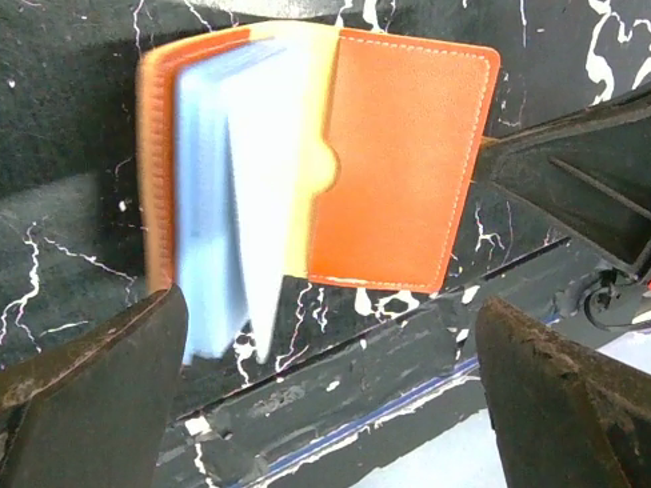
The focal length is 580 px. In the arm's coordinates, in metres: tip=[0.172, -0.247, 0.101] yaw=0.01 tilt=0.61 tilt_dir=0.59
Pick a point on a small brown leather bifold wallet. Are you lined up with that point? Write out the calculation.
Small brown leather bifold wallet: pixel (311, 120)
Spot straight below the gripper: (248, 213)
Error right in the picture ≈ 0.037 m
Error up in the picture ≈ 0.016 m
Picture right, in the arm's axes = (cos(yaw), sin(yaw)) = (cos(0.01), sin(0.01)) = (1.000, 0.010)
Picture up, in the arm's axes = (-sin(yaw), cos(yaw)) = (-0.010, 1.000)
Move = error right × picture right + error up × picture up = 0.037 × (1.000, 0.010) + 0.016 × (-0.010, 1.000) = (0.037, 0.016) m
Goal = tip + move = (0.172, -0.247) + (0.037, 0.016) = (0.209, -0.231) m
Distance to move = √(0.037² + 0.016²) = 0.040 m
Lined up (within 0.02 m)? 0.040 ≥ 0.02, so no
